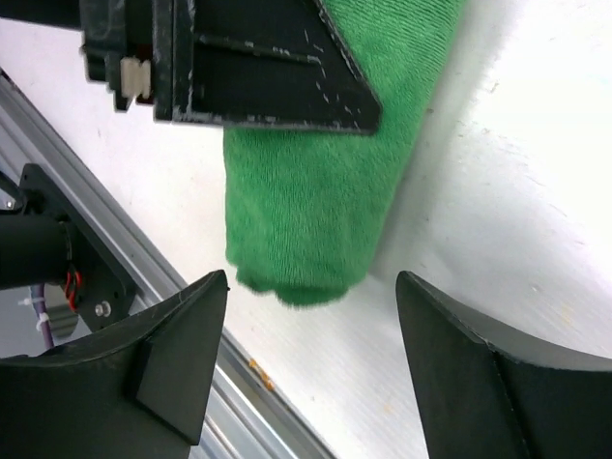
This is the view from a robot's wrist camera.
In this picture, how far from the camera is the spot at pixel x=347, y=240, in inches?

The depth is 5.9 inches.

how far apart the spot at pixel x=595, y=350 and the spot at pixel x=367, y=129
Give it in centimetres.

Straight line: 13.1 centimetres.

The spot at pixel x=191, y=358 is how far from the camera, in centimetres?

That's 10.8 centimetres.

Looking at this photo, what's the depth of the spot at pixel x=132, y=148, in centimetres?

Depth: 30.9 centimetres.

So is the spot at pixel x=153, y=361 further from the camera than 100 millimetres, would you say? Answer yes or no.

no

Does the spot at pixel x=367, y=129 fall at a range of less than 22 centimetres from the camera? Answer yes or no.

yes

